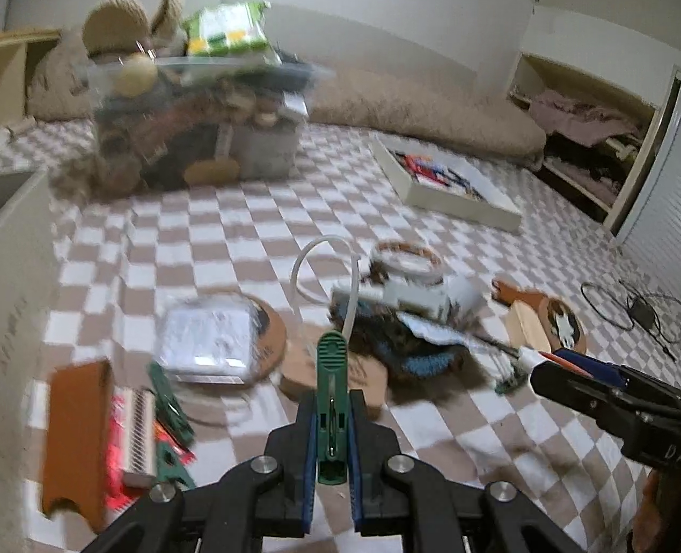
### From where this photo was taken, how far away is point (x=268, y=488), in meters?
Depth: 0.065 m.

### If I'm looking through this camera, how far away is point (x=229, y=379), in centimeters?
That's 20.0 cm.

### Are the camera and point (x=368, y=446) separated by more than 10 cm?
No

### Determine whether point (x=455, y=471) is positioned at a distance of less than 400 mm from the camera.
Yes

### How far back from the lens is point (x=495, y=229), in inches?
It's 24.0 in away.

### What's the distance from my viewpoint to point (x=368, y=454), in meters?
Point (x=368, y=454) sits about 0.078 m away.

